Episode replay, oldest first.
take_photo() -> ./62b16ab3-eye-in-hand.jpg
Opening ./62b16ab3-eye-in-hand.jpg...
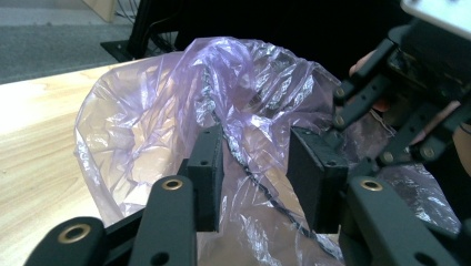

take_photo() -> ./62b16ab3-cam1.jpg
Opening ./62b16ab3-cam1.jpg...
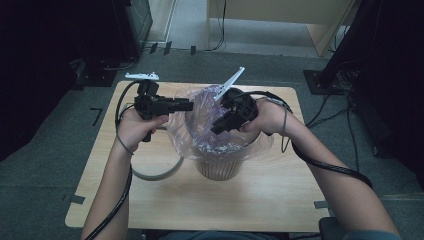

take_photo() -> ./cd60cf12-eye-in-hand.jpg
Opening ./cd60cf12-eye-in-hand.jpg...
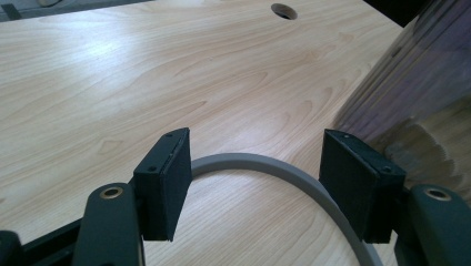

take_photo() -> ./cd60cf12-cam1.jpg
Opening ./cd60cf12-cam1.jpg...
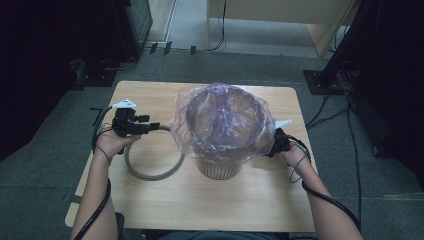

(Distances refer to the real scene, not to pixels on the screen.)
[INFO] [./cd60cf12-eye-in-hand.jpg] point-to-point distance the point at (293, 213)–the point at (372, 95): 13cm.
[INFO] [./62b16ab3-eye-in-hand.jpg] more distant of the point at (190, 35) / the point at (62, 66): The point at (190, 35).
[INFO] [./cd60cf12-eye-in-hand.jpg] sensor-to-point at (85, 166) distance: 19cm.
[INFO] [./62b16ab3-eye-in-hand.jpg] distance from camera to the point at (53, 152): 32cm.
